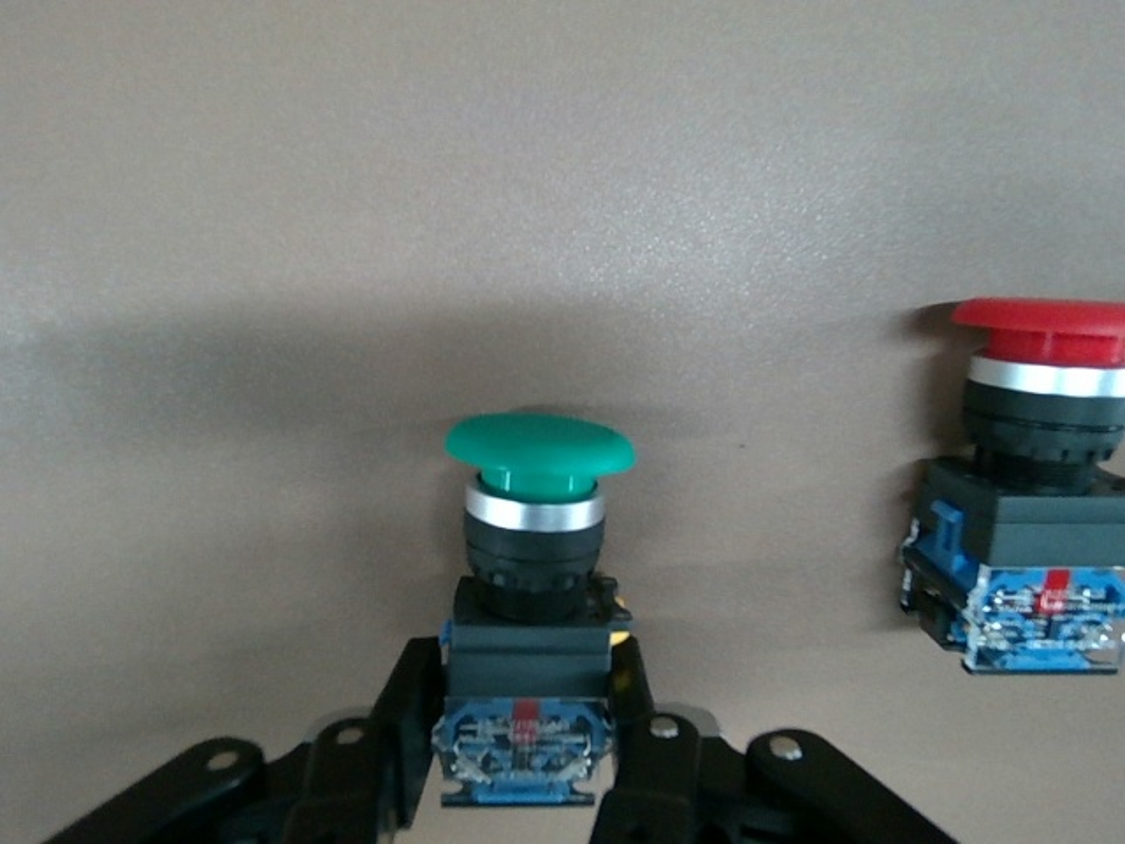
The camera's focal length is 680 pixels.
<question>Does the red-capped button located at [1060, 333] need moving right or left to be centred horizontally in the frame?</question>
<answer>left</answer>
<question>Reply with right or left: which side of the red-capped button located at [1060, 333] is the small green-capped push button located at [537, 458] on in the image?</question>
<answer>left</answer>
